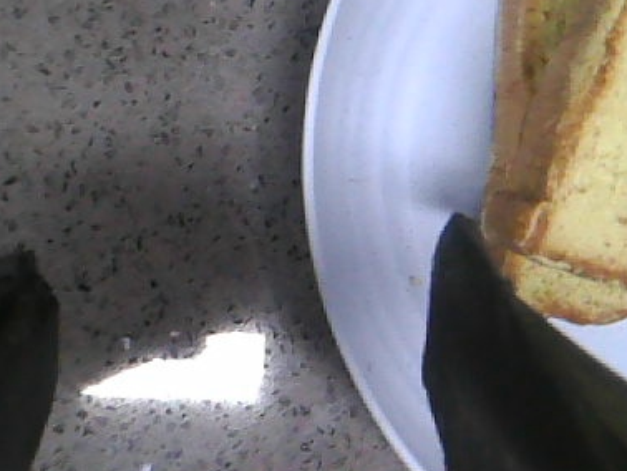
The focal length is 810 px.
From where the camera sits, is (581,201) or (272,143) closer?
(581,201)

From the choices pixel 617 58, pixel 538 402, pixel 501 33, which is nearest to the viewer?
pixel 538 402

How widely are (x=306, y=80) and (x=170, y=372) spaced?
88 millimetres

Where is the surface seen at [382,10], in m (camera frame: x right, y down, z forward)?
(0.019, -0.060, 0.216)

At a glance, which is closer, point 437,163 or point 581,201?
point 581,201

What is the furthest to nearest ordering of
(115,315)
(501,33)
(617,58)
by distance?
(501,33) > (115,315) > (617,58)

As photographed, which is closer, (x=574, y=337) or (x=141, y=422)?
(x=141, y=422)

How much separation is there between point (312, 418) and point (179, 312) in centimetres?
4.7

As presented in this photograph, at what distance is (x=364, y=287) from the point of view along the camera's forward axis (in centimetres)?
21.7

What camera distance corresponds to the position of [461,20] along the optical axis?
23.4 cm

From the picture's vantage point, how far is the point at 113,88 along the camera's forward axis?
0.211 metres

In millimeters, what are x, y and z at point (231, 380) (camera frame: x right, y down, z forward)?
(-22, 38, 222)

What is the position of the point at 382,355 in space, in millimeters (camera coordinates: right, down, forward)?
(17, 30, 216)

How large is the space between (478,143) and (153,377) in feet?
0.369

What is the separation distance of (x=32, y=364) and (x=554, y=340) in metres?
0.062

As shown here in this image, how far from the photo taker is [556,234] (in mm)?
183

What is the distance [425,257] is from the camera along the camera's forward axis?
0.766 ft

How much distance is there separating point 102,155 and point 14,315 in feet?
0.395

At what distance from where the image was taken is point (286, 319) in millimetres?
227

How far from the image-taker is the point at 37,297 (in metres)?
0.103

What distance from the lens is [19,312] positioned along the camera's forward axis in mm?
97

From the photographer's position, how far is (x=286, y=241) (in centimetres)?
22.6

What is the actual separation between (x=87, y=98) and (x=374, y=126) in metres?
0.078
